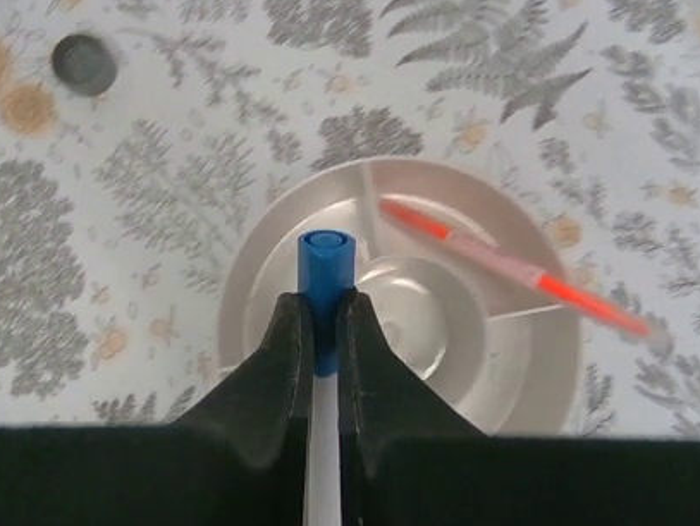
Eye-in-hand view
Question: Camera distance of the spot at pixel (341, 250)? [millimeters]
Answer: 143 millimeters

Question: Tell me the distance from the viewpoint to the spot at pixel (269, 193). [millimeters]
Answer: 373 millimeters

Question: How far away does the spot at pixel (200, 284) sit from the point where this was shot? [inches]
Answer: 14.5 inches

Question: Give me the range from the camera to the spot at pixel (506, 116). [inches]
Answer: 14.9 inches

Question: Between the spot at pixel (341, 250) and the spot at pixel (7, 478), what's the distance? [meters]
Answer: 0.112 meters

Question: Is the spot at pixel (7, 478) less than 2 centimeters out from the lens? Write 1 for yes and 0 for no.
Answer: 0

